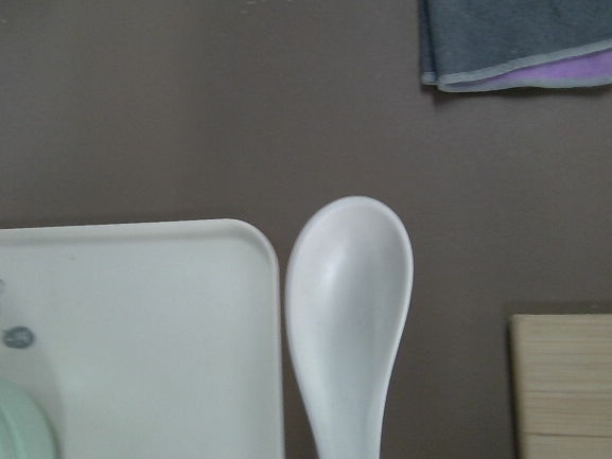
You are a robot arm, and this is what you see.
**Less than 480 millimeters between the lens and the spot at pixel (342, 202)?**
yep

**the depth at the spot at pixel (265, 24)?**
~34.5 centimeters

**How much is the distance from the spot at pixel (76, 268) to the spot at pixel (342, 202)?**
~23.1 centimeters

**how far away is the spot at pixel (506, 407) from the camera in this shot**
~28.3 centimeters

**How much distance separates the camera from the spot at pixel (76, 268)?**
~35.4 centimeters

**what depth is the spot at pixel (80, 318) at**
~34.9 centimeters

